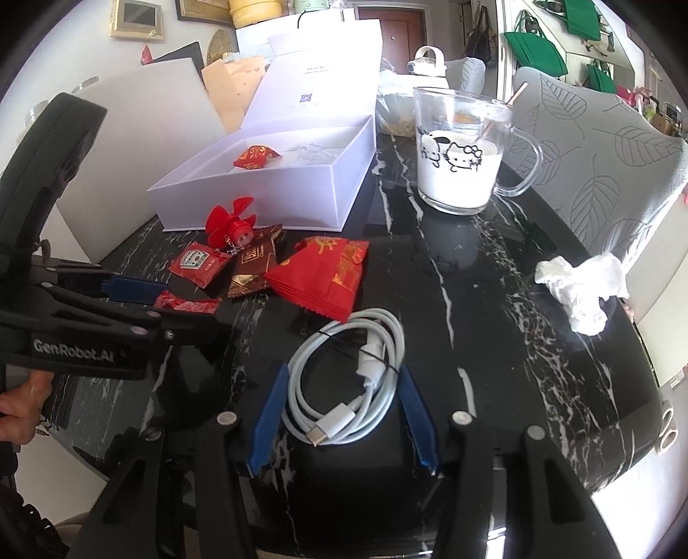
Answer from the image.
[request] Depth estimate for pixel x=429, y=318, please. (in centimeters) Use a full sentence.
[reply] In camera coordinates, pixel x=429, y=318 has a depth of 15.1 cm.
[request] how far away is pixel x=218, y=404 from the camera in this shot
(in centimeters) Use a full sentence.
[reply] Seen from the camera, pixel x=218, y=404 lies at a depth of 12.6 cm.
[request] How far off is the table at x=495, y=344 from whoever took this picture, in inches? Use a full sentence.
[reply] The estimated depth of the table at x=495, y=344 from the camera is 5.3 in.
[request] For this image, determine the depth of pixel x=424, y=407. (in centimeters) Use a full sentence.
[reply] Pixel x=424, y=407 is at a depth of 8.0 cm.
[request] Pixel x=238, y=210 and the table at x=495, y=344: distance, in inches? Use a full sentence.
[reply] The distance from pixel x=238, y=210 to the table at x=495, y=344 is 8.3 in.
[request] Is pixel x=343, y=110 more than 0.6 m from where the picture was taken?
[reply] Nope
